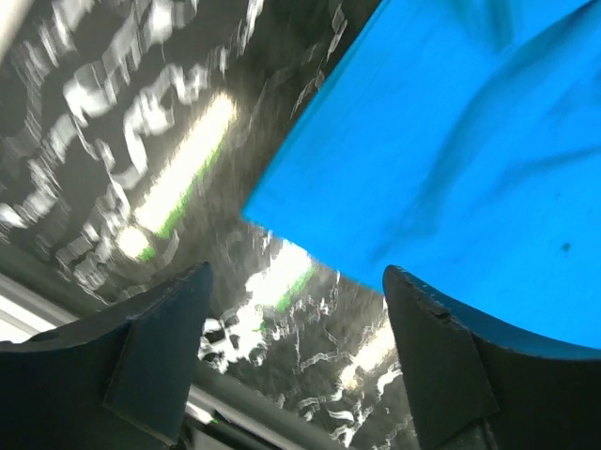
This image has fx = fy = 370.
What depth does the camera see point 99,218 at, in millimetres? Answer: 270 millimetres
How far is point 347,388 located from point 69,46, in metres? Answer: 0.335 metres
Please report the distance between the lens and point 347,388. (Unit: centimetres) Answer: 32.0 centimetres
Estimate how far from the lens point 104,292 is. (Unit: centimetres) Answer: 28.5 centimetres
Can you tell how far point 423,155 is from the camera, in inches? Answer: 10.6 inches
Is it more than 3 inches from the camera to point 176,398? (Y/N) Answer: Y
